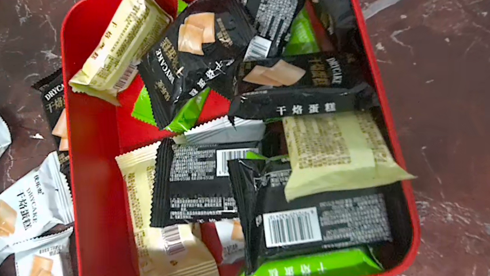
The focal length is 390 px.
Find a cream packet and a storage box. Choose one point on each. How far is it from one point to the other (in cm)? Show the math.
Cream packet: pixel (141, 20), depth ≈ 26.0 cm
Storage box: pixel (106, 133), depth ≈ 28.6 cm
Offset across the image ≈ 7.8 cm
Depth offset = 28.6 - 26.0 = 2.6 cm
Distance = √(offset across the image² + depth offset²) = √(7.8² + 2.6²) = 8.2 cm
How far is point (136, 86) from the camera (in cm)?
30.0
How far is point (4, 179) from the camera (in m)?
0.337
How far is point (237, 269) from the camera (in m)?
0.246
